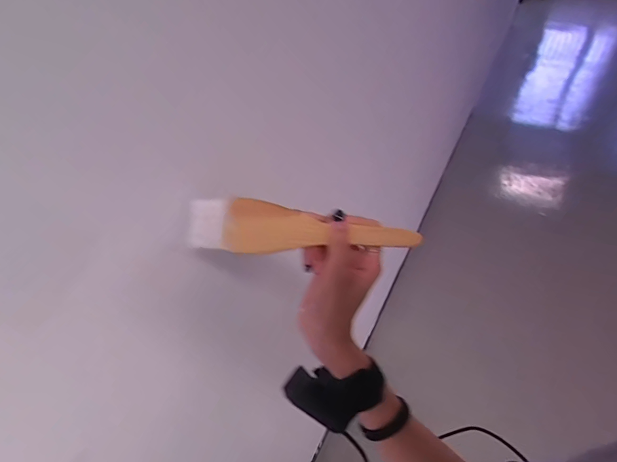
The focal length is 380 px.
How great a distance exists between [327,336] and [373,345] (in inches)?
54.21

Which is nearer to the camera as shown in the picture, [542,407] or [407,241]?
[407,241]

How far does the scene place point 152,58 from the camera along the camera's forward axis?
586 mm

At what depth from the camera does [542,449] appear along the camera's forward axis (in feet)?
5.171

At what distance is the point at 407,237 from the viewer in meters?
0.335

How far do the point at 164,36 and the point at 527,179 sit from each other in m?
2.458

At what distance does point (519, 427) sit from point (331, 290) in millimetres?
1712

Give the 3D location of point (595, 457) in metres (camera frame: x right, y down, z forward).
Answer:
(0.195, 0.154, 0.259)

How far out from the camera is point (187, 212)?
0.332 meters

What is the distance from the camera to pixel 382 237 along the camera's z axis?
0.335 m

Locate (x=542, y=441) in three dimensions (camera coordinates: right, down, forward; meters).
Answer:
(0.985, 0.888, 1.604)

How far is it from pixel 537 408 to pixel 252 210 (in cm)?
183.9

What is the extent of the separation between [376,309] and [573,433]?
977mm

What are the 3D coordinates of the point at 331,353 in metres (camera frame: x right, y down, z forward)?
(0.021, 0.111, 0.344)

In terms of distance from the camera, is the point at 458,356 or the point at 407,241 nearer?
the point at 407,241

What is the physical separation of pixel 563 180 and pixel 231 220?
266.9cm

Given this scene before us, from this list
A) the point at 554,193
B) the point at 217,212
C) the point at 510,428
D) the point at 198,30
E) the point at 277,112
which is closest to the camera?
the point at 217,212

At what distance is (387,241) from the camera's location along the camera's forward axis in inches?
13.28

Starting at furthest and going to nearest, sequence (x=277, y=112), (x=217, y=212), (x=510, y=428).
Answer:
1. (x=510, y=428)
2. (x=277, y=112)
3. (x=217, y=212)

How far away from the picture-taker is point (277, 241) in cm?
33.8

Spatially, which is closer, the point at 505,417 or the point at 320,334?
the point at 320,334

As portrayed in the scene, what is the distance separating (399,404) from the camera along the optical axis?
355 millimetres

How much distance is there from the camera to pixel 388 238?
0.335 m
